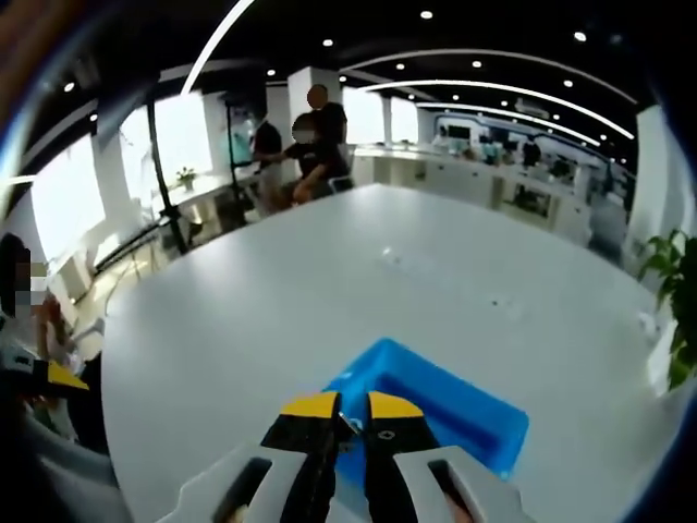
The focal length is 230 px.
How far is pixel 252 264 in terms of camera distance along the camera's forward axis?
459mm

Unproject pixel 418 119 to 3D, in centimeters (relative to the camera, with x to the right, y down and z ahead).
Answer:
(161.2, -384.0, 439.7)

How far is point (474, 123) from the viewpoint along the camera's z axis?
3.714m

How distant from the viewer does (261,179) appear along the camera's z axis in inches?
72.03

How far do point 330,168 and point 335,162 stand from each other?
79 mm

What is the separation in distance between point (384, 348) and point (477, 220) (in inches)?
23.54

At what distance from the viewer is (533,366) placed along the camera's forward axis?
0.218 meters

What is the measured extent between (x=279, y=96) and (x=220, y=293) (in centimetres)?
398.1

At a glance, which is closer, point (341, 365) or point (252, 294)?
point (341, 365)

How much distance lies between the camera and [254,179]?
1.759 meters

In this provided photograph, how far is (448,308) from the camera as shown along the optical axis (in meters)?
0.323

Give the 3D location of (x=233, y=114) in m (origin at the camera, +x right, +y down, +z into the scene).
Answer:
(-0.842, -1.176, 1.178)

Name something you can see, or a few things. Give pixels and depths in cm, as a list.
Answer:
- container (436, 406): 19.6 cm

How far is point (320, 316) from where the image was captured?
325 mm

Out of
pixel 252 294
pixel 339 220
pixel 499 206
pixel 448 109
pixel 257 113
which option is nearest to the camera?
pixel 252 294

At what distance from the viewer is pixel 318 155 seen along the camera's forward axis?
1.740 metres

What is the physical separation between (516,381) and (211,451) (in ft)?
1.153

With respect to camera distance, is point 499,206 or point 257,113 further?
point 499,206
